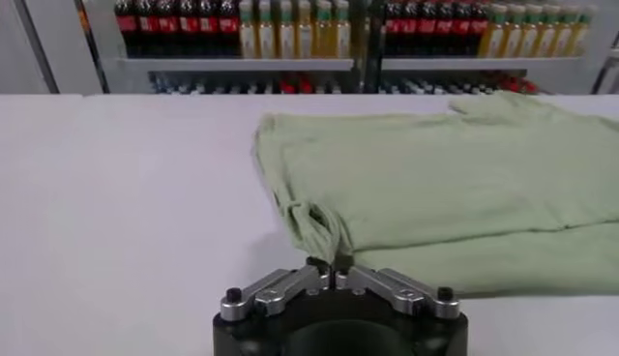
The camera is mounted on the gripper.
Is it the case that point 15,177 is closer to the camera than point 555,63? Yes.
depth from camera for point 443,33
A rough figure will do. 124 cm.
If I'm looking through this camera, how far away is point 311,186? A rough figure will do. 34 cm.
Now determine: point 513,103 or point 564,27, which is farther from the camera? Point 564,27.
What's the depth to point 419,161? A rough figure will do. 39 cm.
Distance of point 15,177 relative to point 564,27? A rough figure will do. 173 cm.
